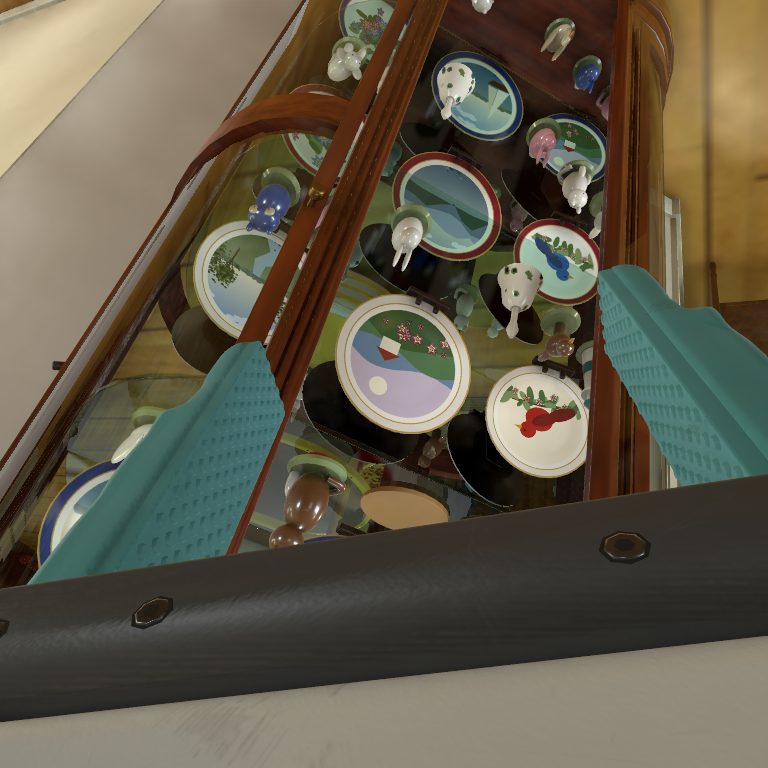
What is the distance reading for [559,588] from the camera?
2.49 inches

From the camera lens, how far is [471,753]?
0.163 ft

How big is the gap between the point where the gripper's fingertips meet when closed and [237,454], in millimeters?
61

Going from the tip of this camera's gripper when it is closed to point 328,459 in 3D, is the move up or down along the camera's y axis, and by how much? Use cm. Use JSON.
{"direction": "down", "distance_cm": 7.8}

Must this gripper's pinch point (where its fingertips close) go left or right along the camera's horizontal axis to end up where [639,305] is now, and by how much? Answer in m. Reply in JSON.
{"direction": "right", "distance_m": 0.042}

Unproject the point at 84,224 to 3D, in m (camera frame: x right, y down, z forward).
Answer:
(-0.422, -0.225, 0.953)

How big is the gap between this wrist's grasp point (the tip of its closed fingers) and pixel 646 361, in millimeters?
65

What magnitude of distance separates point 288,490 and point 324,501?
0.121 ft

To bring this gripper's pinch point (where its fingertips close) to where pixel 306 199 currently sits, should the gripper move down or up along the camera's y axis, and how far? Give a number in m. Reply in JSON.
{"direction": "up", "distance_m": 0.172}

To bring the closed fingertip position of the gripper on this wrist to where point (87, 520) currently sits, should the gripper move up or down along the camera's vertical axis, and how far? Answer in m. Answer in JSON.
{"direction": "down", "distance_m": 0.034}

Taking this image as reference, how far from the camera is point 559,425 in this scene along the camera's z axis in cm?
99.4

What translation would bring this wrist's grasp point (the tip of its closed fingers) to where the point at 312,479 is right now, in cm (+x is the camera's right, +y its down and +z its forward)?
(-7.7, 9.6, 42.1)

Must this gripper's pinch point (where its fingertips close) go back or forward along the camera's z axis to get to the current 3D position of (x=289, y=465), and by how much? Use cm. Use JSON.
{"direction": "forward", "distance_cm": 44.1}

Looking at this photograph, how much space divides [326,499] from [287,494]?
0.119 ft

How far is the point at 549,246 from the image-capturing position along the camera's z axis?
3.922 feet

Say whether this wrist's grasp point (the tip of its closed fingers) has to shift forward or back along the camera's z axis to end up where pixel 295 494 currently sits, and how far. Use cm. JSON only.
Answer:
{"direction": "forward", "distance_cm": 41.4}

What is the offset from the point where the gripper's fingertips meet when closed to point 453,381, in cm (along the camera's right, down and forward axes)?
(8.4, 0.7, 76.2)

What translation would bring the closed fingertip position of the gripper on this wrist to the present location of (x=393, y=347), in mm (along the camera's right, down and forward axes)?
(0, -40, 749)

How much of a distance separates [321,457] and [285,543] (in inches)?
3.20

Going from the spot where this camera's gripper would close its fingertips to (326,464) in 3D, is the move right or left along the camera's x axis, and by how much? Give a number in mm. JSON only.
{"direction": "left", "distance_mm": 65}
